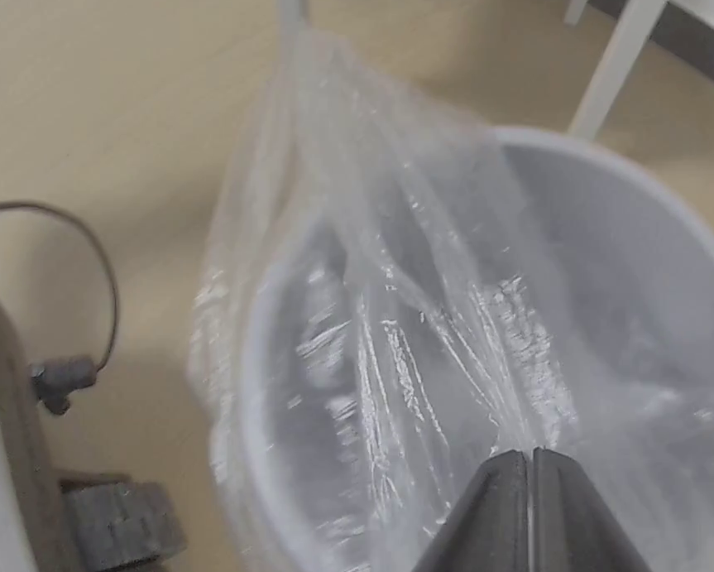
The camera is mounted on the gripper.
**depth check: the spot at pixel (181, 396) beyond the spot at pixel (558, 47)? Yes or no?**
No.

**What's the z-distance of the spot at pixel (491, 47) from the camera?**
Roughly 57.8 centimeters.

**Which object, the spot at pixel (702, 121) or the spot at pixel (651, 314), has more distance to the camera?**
The spot at pixel (702, 121).

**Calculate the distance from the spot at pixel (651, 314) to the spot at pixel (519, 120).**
Roughly 40.0 centimeters.

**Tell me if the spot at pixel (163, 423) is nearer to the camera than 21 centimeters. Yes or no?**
No.

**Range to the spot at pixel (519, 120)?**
Roughly 51.0 centimeters.

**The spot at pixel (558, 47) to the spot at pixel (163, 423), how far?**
Roughly 73.0 centimeters.

